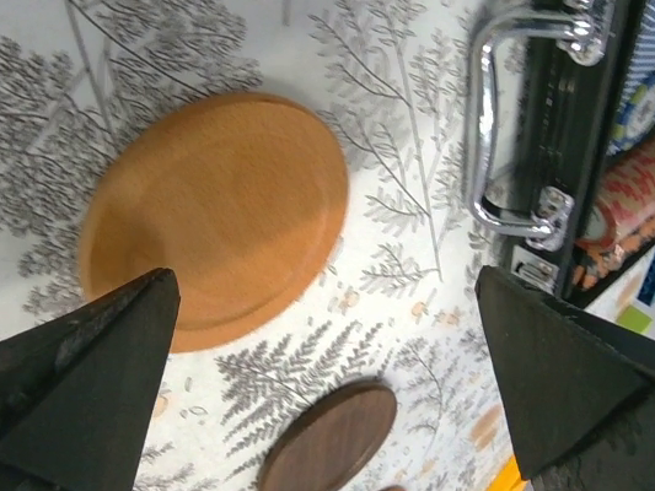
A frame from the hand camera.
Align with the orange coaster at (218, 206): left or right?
The orange coaster at (218, 206)? left.
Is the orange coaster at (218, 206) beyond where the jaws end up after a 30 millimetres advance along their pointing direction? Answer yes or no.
no
